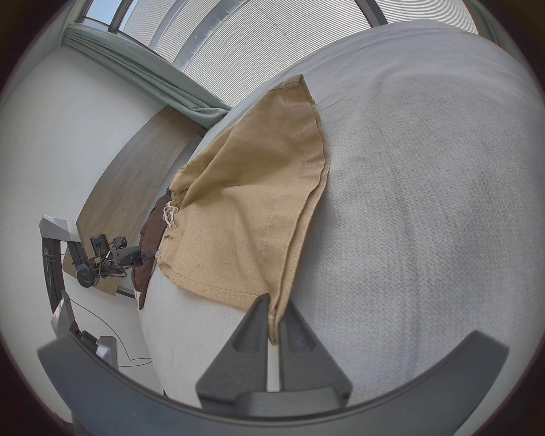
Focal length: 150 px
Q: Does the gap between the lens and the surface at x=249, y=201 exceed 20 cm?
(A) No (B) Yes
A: A
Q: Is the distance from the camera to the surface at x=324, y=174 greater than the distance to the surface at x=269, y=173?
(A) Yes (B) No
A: B
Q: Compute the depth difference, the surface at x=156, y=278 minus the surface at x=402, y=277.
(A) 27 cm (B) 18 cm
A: A
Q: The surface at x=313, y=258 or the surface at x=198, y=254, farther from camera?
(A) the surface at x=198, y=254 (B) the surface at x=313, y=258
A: A
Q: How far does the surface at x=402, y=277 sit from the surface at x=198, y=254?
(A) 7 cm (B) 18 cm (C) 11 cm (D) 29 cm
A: B
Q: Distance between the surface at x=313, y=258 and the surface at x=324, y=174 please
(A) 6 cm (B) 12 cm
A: A
